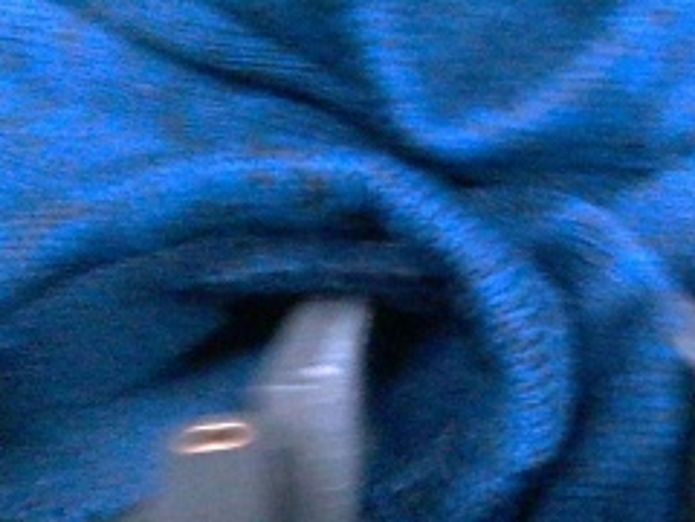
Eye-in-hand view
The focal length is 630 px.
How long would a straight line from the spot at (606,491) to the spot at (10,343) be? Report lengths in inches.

about 3.0 inches

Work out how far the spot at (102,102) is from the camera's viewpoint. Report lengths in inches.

about 3.7 inches

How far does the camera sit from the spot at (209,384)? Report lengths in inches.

about 3.4 inches

